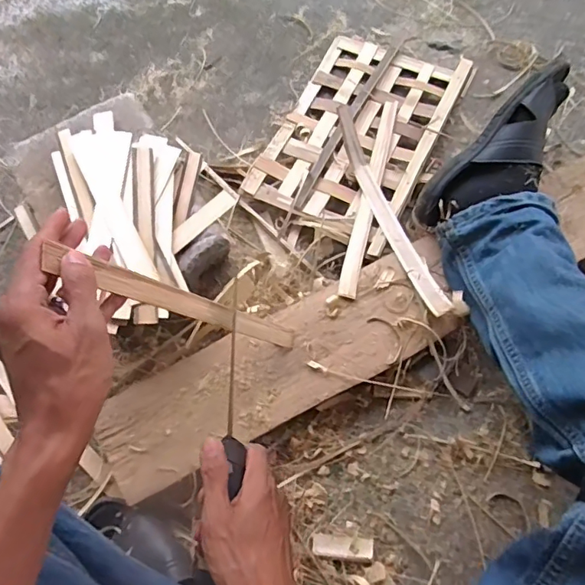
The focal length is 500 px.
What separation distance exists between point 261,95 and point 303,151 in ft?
0.492

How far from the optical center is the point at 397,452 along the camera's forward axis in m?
0.624

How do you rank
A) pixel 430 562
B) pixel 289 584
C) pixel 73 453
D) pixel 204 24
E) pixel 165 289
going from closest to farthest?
pixel 73 453, pixel 289 584, pixel 165 289, pixel 430 562, pixel 204 24

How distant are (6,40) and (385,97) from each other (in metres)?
0.671

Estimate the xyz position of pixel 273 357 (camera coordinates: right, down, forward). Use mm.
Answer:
(-23, 79, 616)

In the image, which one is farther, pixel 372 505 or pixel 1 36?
pixel 1 36

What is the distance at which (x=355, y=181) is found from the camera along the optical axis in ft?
2.355

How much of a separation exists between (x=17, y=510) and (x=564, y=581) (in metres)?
0.368

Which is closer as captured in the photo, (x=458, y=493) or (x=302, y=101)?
(x=458, y=493)

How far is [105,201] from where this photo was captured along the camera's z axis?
59.9cm

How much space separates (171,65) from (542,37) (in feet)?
2.030

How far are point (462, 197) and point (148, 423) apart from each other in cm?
46.8

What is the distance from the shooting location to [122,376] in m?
0.657

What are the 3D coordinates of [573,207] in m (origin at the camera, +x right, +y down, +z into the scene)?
(0.368, -0.112, 0.656)

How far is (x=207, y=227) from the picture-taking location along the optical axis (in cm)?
63.4

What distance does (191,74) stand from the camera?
84.1 cm

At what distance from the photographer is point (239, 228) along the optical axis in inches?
29.30

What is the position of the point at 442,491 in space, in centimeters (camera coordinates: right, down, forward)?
(18.0, 23.9, 60.3)

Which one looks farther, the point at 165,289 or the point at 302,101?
the point at 302,101

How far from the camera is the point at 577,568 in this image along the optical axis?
0.353 m

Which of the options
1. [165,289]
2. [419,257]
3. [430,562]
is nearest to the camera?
[165,289]

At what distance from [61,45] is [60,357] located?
0.777 meters

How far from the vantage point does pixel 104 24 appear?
2.893 ft
